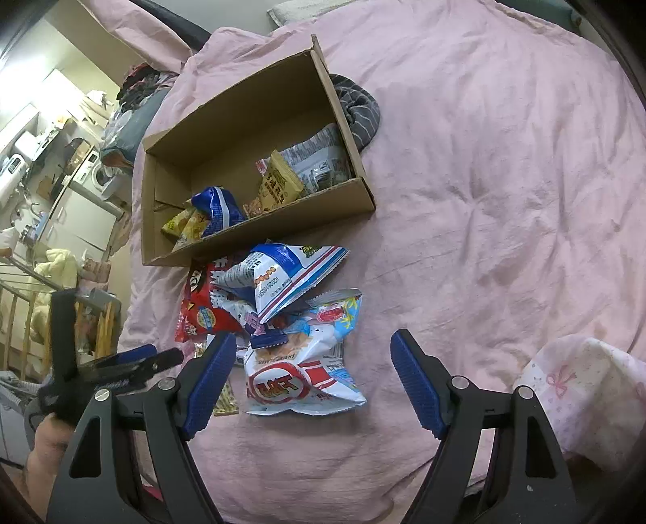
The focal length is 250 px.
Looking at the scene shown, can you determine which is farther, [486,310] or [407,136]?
[407,136]

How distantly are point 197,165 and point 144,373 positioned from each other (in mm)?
338

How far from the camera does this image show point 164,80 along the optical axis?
65.7cm

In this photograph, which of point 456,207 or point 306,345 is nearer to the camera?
point 306,345

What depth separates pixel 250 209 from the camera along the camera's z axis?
298 mm

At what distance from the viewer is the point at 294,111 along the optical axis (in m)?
0.29

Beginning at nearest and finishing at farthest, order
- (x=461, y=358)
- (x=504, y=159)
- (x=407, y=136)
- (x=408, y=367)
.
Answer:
(x=408, y=367), (x=461, y=358), (x=504, y=159), (x=407, y=136)

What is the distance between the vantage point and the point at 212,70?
2.180 ft

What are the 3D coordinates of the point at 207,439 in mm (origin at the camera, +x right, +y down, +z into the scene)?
(-117, 189, 209)

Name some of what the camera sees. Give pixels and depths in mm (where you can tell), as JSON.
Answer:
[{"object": "pink duvet", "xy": [484, 181], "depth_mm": 205}, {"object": "white-and-red crinkled snack bag", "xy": [300, 372], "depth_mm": 152}, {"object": "brown cardboard box", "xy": [258, 225], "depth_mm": 225}, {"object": "washing machine", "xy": [99, 176]}]

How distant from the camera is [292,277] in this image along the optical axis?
0.20 metres

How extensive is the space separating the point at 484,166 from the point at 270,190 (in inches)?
9.67

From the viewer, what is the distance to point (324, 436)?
16.9cm

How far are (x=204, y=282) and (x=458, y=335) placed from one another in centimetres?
25.0

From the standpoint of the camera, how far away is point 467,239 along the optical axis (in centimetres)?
19.3

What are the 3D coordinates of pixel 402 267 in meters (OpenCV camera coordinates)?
(0.080, -0.001, 0.213)

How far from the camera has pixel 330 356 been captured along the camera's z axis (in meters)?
0.17

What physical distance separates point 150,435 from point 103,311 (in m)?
1.73
